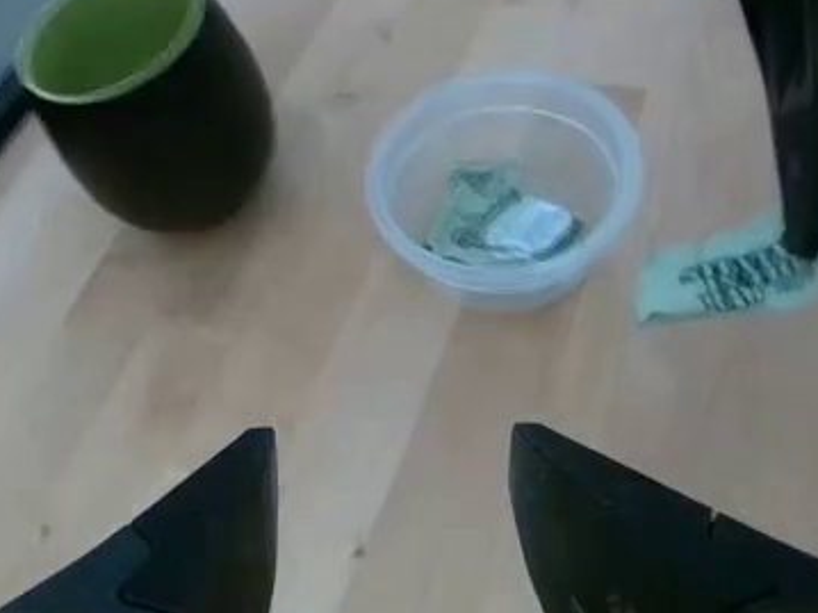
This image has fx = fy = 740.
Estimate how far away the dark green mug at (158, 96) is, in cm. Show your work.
Real size ≈ 9.3 cm
Endpoints: (67, 163), (240, 37)
Size in pixels = √((240 − 67)² + (163 − 37)²) = 214 px
Distance = focal length × real size ÷ size in pixels = 740 × 9.3 ÷ 214 = 32.2 cm
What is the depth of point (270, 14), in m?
0.463
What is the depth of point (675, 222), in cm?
32.3
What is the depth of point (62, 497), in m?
0.324
